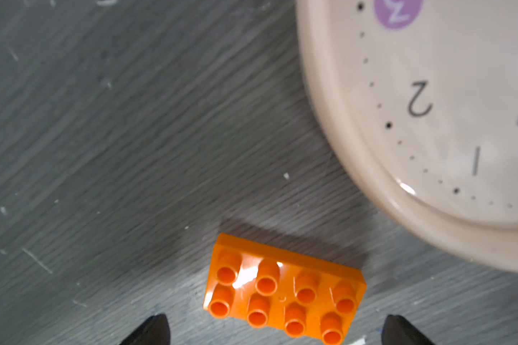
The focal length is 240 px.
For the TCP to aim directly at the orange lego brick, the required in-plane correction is 0.006 metres to the left and 0.012 metres up.
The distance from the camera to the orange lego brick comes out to 0.096 metres.
